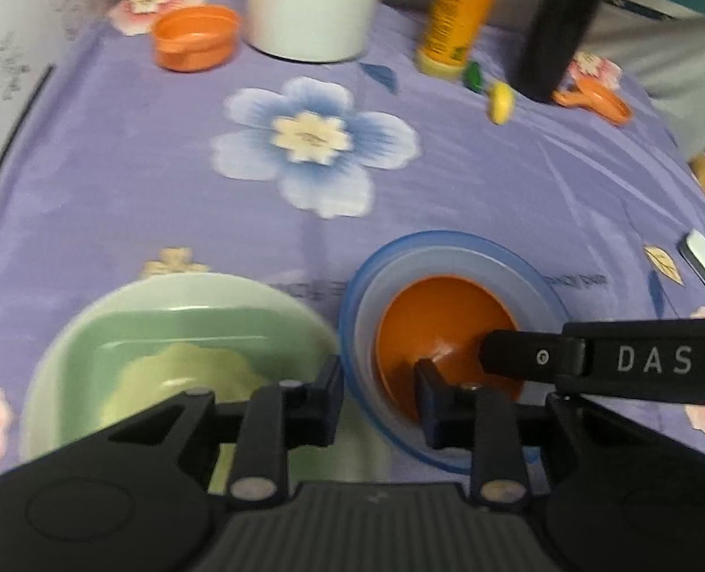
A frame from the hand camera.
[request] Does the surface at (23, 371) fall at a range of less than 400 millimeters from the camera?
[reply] Yes
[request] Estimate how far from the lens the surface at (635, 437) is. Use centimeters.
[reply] 7.1 centimeters or so.
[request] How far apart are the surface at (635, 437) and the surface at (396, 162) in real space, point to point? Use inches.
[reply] It's about 11.7 inches.
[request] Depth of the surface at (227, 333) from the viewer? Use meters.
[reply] It's about 0.224 meters away.
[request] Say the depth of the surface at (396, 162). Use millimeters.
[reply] It's about 336 millimeters away.
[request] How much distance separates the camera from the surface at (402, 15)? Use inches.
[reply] Its depth is about 18.8 inches.
